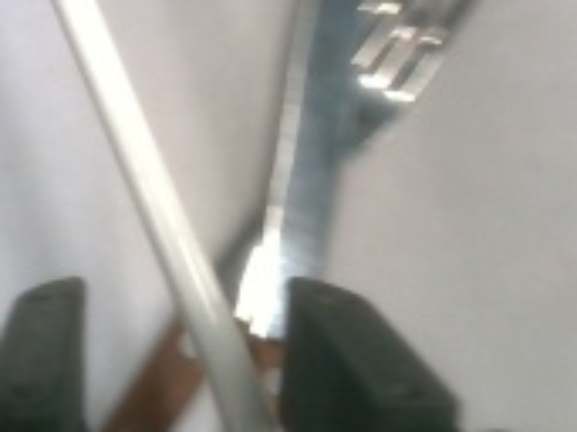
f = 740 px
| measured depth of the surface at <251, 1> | 18.1 centimeters |
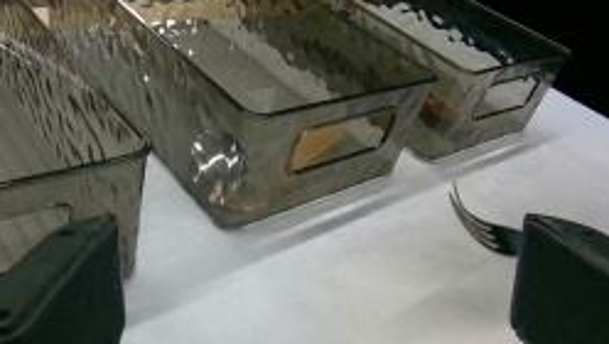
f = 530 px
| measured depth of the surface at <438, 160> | 41.6 centimeters |
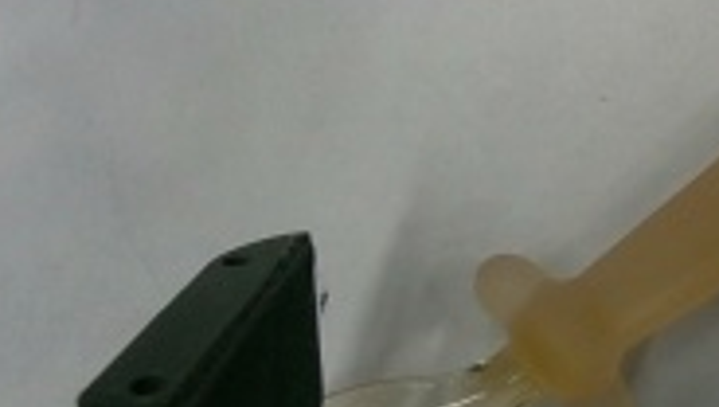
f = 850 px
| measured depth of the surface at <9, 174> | 13.6 centimeters |
